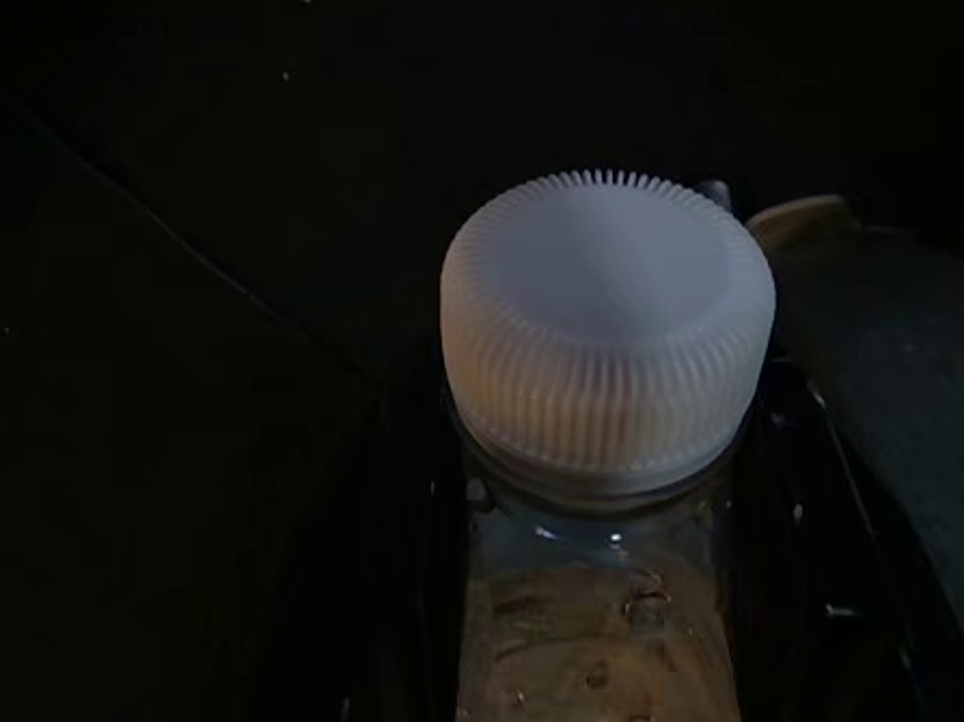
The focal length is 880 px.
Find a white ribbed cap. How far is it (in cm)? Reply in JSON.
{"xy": [609, 300], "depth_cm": 7.2}
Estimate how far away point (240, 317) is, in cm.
56.1
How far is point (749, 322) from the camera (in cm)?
7.3
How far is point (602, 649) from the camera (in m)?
0.085
